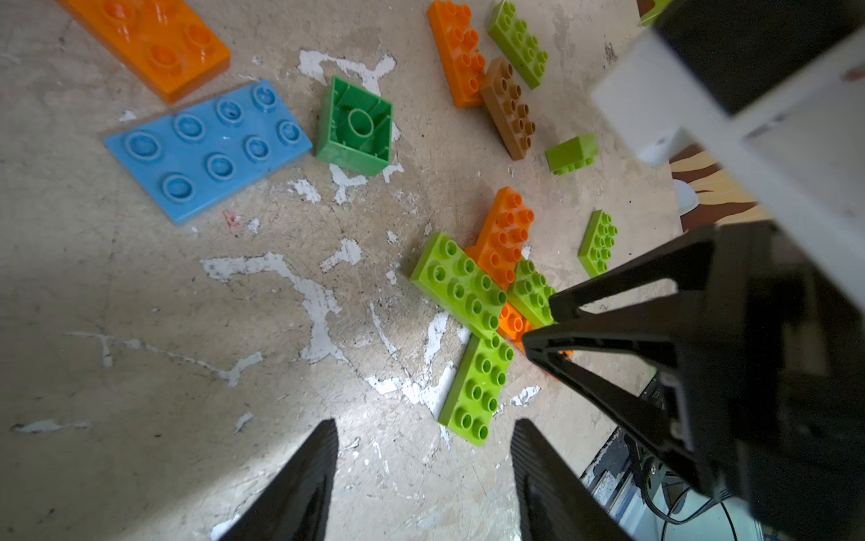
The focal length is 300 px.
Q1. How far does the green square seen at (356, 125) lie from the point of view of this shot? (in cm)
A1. 15.1 cm

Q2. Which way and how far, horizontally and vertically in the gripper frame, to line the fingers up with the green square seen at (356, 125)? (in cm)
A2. left by 3.6 cm, up by 7.9 cm

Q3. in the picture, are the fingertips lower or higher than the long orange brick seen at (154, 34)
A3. lower

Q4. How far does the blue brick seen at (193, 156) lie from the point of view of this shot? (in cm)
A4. 11.5 cm

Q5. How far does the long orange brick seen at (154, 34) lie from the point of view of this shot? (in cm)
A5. 11.2 cm

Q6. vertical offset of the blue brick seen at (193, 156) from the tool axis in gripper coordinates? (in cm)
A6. up by 7.1 cm

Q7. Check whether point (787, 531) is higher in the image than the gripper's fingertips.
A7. no

